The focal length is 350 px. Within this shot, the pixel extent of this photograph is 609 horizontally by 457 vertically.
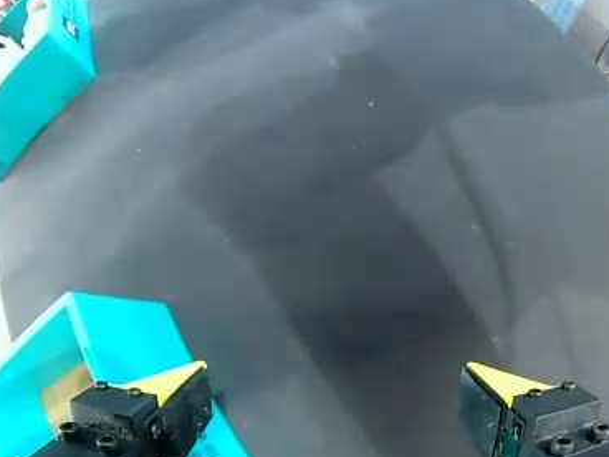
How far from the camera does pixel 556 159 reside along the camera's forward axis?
31.3 centimetres

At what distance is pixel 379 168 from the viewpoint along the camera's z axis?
0.348m

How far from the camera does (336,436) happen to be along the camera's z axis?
0.964 ft

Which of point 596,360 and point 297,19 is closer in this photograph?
point 596,360

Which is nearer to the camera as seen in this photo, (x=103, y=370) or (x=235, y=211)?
(x=103, y=370)

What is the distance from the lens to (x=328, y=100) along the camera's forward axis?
0.379 meters

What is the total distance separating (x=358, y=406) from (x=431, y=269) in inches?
5.86

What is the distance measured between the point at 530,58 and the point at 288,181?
13.80 inches

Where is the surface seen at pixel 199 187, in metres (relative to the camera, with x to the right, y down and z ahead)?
(-0.119, -0.046, 0.383)

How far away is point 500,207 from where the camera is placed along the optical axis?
0.315 metres

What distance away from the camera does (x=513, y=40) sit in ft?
1.169

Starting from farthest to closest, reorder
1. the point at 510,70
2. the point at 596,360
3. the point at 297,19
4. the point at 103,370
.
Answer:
the point at 297,19 → the point at 510,70 → the point at 596,360 → the point at 103,370

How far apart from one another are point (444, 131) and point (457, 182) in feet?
0.198

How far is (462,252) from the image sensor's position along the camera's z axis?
31.3 cm

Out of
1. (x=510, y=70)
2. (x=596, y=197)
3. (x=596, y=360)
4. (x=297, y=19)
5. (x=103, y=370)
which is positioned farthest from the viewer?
(x=297, y=19)

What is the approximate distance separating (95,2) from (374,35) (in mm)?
658

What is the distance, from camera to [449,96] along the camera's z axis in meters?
0.353

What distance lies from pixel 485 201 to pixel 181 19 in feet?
1.704

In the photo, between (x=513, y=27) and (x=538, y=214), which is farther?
(x=513, y=27)

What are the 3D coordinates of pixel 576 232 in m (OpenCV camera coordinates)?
(0.288, 0.003, 0.291)

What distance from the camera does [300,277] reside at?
33.7 centimetres

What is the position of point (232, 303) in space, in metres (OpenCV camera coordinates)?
(-0.073, 0.075, 0.344)

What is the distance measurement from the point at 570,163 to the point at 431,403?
303 millimetres
